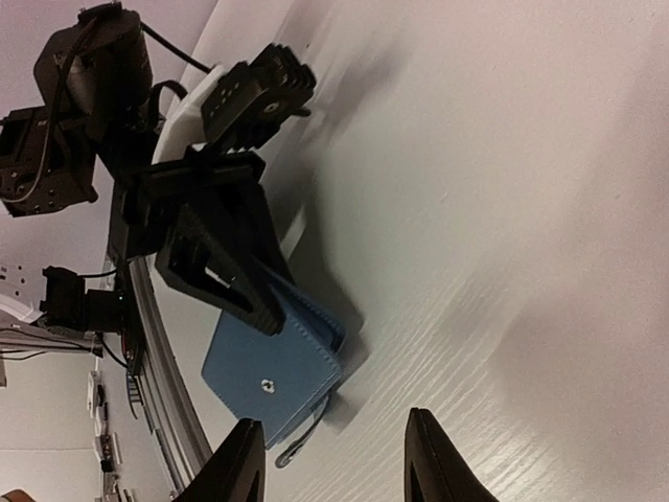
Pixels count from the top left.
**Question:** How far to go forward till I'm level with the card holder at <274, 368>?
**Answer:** 3.1in

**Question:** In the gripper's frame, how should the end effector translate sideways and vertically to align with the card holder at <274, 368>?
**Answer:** left: 1.1in and down: 2.0in

